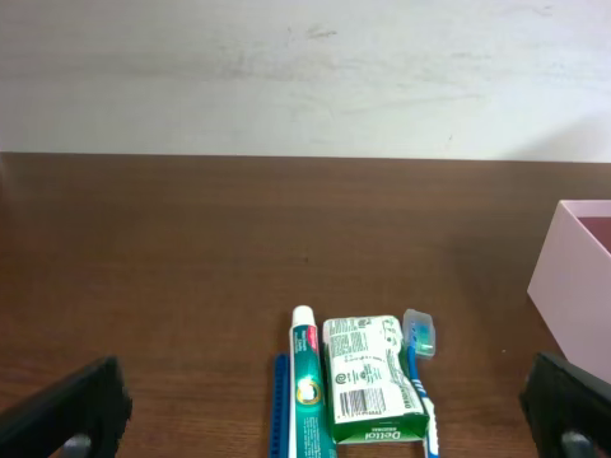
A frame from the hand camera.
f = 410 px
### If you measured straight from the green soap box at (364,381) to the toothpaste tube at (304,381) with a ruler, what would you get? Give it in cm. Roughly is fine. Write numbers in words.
Four centimetres

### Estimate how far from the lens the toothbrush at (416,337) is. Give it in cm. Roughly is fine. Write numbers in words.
Thirty centimetres

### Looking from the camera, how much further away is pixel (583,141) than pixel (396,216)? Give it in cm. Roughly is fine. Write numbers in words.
Ten centimetres

